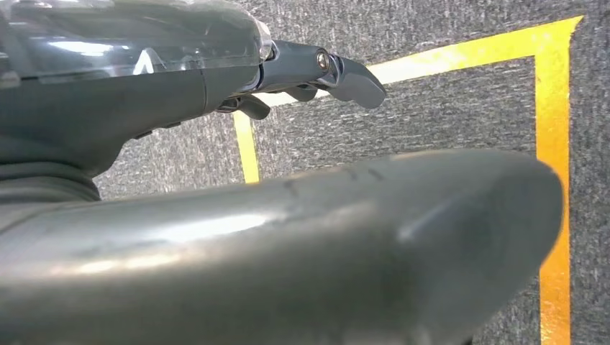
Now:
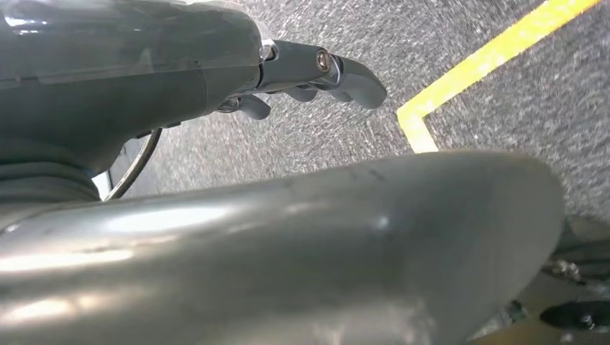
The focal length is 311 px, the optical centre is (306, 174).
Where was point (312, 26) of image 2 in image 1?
out of view
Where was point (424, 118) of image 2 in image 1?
hidden
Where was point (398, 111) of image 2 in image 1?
hidden
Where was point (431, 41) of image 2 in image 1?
out of view
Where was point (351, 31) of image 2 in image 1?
out of view
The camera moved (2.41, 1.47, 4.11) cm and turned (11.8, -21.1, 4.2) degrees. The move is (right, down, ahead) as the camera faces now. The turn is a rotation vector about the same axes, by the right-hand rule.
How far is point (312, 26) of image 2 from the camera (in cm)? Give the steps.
Same point in image 1: out of view, so can't triangulate
Depth: about 81.6 cm
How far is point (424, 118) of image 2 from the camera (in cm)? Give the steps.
Same point in image 1: hidden, so can't triangulate
Depth: about 63.8 cm
